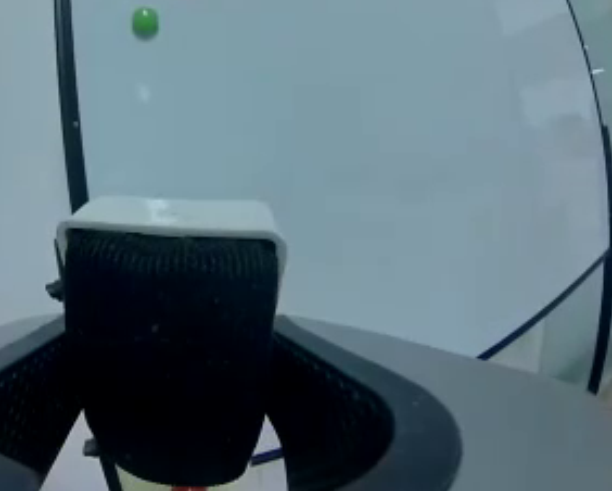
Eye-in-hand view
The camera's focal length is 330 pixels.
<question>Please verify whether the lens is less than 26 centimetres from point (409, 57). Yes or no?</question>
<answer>No.</answer>
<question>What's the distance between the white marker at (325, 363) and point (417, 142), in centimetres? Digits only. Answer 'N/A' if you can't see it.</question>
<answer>N/A</answer>
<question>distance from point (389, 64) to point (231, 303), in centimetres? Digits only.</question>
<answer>45.0</answer>
